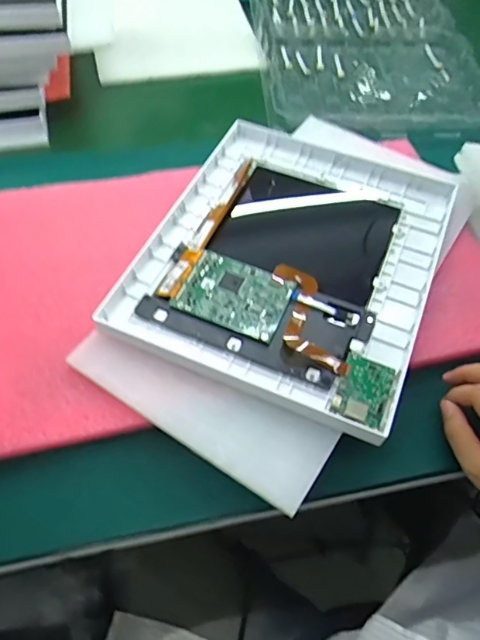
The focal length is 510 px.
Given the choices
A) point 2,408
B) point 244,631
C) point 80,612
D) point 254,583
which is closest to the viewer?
point 2,408

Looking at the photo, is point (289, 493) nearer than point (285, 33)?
Yes

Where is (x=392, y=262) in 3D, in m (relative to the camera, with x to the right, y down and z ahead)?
(0.146, -0.055, 0.489)

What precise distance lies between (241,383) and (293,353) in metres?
0.051

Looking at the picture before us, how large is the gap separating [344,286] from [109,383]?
96.6 cm

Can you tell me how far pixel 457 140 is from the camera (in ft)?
2.124

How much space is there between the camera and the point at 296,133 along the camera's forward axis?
0.637m

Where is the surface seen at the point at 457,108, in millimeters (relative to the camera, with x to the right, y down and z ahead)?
(280, -273, 660)

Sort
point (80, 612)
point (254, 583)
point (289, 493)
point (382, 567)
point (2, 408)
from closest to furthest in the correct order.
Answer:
point (289, 493) → point (2, 408) → point (254, 583) → point (80, 612) → point (382, 567)

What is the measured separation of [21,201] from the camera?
53.6cm

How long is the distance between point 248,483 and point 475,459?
17.4 cm

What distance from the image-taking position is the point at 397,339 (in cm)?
43.9

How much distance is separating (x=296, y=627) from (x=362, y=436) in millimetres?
280

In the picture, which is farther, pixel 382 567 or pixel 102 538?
pixel 382 567

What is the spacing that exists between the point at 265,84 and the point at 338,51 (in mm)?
153

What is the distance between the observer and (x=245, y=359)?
0.421 m

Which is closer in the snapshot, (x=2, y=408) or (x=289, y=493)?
(x=289, y=493)

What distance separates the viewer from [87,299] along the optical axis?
18.63 inches

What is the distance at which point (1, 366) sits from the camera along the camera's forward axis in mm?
424

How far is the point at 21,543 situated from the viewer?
37.0cm

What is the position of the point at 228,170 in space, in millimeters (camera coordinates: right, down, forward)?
(-12, -162, 555)

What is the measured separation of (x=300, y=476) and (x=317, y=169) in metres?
0.341

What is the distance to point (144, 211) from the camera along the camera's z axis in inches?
20.82
